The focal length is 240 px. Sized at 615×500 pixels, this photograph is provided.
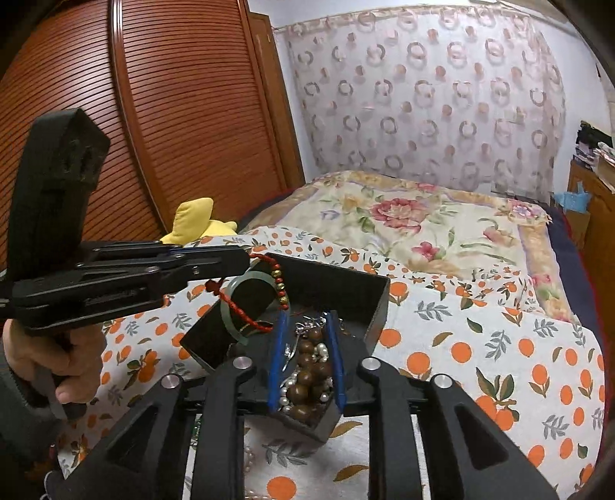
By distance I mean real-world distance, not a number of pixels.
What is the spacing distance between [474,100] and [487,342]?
1855 mm

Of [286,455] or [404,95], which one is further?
[404,95]

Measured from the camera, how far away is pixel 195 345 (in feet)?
0.574

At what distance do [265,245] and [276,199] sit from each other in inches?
25.06

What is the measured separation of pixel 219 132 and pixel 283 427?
3.492ft

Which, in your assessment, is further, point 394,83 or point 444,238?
point 394,83

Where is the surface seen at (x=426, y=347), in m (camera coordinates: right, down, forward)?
(0.106, 0.077, 0.179)

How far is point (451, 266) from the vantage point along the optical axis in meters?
0.621

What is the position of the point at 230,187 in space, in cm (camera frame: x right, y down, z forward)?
(-34.4, -32.8, 100.6)

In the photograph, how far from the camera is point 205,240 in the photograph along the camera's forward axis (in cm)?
43.1

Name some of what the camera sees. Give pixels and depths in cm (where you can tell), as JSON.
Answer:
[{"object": "green jade bangle", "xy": [227, 312]}, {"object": "red cord bracelet", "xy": [250, 312]}, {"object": "yellow plush toy", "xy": [196, 223], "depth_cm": 58.4}, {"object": "louvered wardrobe", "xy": [154, 115], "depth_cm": 61.0}, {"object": "black jewelry box", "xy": [342, 285], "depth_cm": 20.3}]

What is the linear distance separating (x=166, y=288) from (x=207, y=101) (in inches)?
40.33

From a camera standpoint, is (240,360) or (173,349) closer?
(240,360)

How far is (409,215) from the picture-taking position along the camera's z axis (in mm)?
913

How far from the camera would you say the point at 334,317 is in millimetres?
113

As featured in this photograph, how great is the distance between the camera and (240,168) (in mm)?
1031

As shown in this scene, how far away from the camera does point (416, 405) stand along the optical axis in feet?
0.204

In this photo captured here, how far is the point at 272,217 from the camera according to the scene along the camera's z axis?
0.997 metres
